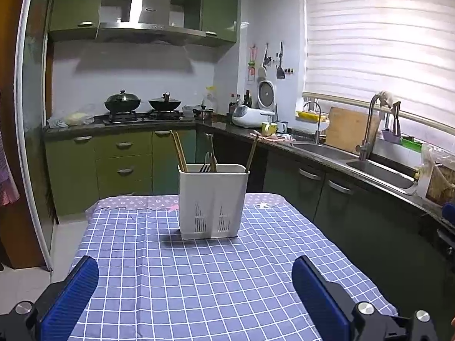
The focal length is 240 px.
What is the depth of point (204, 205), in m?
0.490
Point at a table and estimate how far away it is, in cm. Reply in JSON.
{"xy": [197, 325], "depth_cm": 31.1}
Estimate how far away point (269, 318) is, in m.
0.321
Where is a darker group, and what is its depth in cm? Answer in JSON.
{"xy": [210, 158], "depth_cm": 50.5}
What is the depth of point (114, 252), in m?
0.461
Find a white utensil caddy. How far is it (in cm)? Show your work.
Position in the image: (213, 203)
Edge pixels: (178, 201), (243, 202)
Apparent size = √((243 − 178)² + (202 − 201)²) = 65 px
Actual size ≈ 13.9 cm
Depth = focal length × actual size ÷ apparent size = 240 × 13.9 ÷ 65 = 51.3 cm
